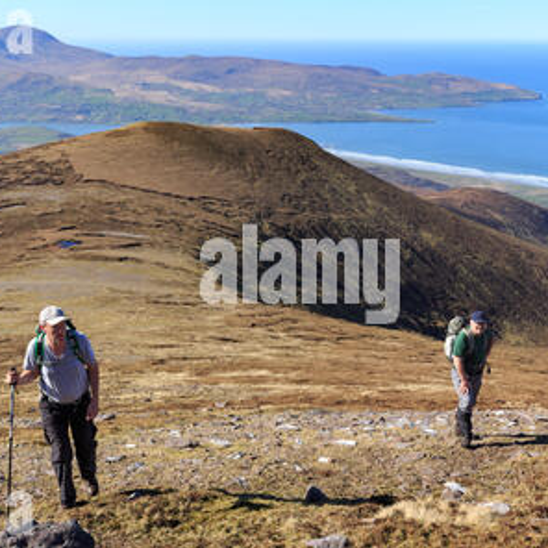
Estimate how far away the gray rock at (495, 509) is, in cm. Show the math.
Opposite edges: (480, 506), (510, 508)
True span ≈ 34.0 cm
Span in pixels = √((510 − 480)² + (508 − 506)²) = 30 px
Focal length ≈ 680 px
Distance from the camera = focal length × true span ÷ span in pixels = 680 × 34.0 ÷ 30 = 770.7 cm
